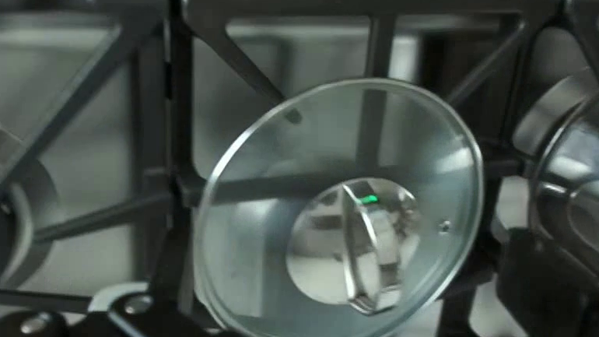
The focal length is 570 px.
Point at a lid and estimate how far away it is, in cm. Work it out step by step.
Location: (309, 247)
Endpoints: (213, 316), (459, 117)
Size in pixels = sqrt((459 - 213)**2 + (316 - 117)**2) = 316 px
True size ~ 17.5 cm
Depth = focal length * true size / size in pixels = 570 * 17.5 / 316 = 31.6 cm
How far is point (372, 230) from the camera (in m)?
0.291
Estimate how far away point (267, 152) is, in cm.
29.7
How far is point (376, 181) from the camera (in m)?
0.311
